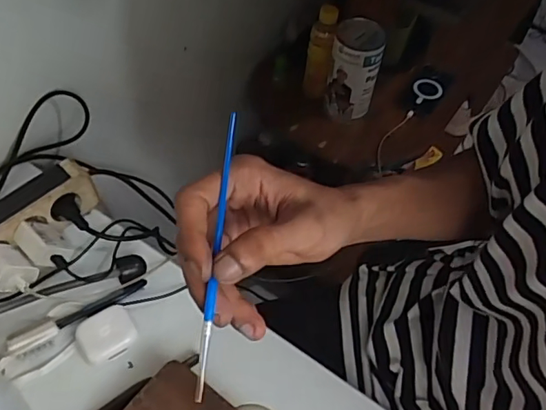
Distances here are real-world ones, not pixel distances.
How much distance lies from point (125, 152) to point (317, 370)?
73.0 cm

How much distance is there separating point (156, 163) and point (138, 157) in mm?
44

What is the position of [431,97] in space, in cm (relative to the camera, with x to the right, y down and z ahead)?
(31.3, -21.2, 101.9)

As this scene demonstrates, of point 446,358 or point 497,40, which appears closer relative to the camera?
point 446,358

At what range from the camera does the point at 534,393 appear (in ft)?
1.213

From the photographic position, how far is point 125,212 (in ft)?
3.224

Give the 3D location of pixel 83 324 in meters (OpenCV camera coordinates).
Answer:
(-0.185, 0.117, 0.503)

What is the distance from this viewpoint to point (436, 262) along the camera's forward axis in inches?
22.66

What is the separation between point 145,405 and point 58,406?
0.346 feet

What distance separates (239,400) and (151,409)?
0.289ft

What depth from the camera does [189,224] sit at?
0.928ft

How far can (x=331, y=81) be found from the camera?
0.924 m

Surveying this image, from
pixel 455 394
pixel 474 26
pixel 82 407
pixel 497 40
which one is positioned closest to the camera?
pixel 455 394

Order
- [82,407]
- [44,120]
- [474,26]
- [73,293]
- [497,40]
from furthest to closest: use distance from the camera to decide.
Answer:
[497,40] > [474,26] > [44,120] > [73,293] > [82,407]

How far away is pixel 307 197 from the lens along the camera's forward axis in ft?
1.039

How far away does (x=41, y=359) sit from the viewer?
512 millimetres

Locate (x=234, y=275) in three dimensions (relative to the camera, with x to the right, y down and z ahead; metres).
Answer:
(-0.021, 0.039, 0.280)

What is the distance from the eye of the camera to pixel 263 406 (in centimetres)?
49.2

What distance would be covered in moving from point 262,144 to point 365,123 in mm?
313

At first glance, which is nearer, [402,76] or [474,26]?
[402,76]

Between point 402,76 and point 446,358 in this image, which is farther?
point 402,76

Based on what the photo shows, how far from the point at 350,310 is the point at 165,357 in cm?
22.3

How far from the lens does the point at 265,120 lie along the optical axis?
1142mm
